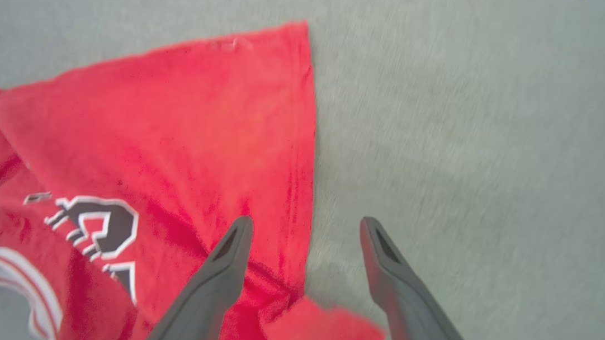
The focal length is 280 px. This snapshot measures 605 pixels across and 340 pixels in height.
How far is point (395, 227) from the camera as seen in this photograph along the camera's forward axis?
201 mm

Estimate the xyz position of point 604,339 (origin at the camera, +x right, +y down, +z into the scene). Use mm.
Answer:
(221, 122, 175)

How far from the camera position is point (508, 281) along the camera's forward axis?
0.634ft

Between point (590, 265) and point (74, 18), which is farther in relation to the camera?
point (74, 18)

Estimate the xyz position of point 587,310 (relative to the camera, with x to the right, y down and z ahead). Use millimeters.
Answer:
(211, 103, 183)

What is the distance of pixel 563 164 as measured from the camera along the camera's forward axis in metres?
0.19

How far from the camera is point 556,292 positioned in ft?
0.62

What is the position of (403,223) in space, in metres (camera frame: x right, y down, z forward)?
(0.075, 0.040, 0.201)

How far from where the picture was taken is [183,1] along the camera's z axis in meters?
0.21

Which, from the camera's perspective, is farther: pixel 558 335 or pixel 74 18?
pixel 74 18

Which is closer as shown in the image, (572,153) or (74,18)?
(572,153)

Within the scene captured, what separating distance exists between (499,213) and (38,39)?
16.12 inches

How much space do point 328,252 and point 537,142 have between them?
0.16 metres

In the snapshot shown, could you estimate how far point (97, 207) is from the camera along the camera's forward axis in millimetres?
193

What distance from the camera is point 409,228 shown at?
0.656ft

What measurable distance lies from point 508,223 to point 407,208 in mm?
78

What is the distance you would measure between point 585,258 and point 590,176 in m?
0.06

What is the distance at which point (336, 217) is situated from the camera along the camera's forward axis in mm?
208

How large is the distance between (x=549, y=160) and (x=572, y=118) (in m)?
0.03

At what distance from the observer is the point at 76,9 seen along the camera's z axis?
0.24 meters

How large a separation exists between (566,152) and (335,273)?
7.22 inches
